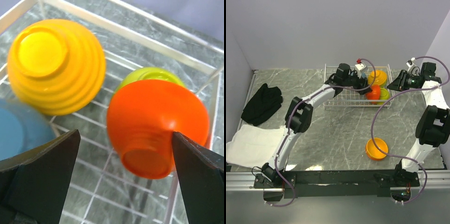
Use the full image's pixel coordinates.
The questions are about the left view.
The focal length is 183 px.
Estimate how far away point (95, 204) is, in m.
0.237
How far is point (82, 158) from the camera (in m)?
0.259
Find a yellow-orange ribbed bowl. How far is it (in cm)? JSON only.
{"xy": [53, 65], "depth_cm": 18.8}
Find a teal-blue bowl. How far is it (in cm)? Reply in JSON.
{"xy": [7, 135], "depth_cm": 15.3}
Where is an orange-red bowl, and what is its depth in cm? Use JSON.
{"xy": [157, 126], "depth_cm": 15.8}
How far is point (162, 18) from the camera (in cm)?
43.8
